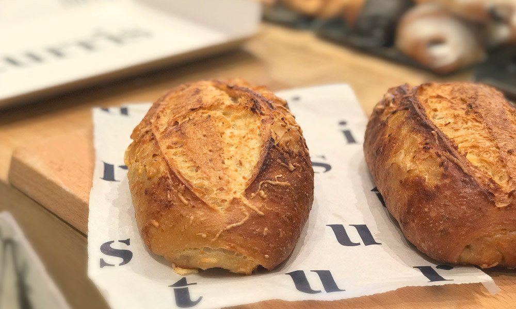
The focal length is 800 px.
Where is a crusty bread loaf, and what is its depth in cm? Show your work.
Pixel: (220, 177)
Edges: (192, 83), (247, 273)
Apparent size = sqrt((247 - 192)**2 + (273 - 83)**2) = 198 px
True size ~ 13.0 cm
Depth = focal length * true size / apparent size = 800 * 13.0 / 198 = 52.5 cm
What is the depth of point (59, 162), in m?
0.625
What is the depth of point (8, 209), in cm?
65.6
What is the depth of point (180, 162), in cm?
53.1
